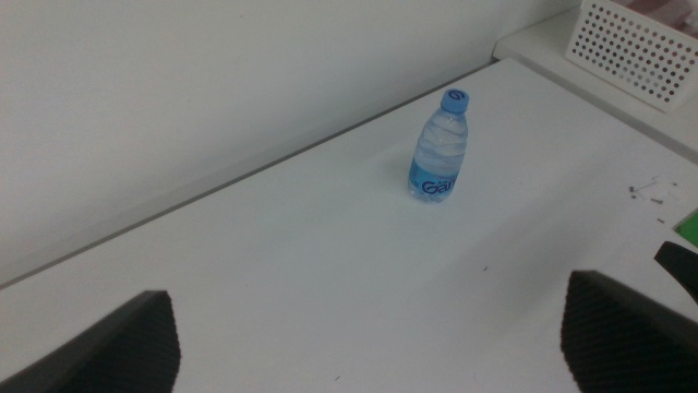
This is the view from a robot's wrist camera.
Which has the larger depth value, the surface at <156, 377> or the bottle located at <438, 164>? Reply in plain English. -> Of the surface at <156, 377> and the bottle located at <438, 164>, the one with the larger depth is the bottle located at <438, 164>.
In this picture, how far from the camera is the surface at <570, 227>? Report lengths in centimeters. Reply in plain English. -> The camera sees the surface at <570, 227> at a depth of 67 centimeters.
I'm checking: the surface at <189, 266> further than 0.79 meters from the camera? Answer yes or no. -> No
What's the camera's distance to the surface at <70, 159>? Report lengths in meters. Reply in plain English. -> The surface at <70, 159> lies at roughly 0.58 meters from the camera.
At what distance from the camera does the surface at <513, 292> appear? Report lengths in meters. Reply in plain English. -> Seen from the camera, the surface at <513, 292> lies at a depth of 0.60 meters.
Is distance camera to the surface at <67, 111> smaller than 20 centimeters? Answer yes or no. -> No
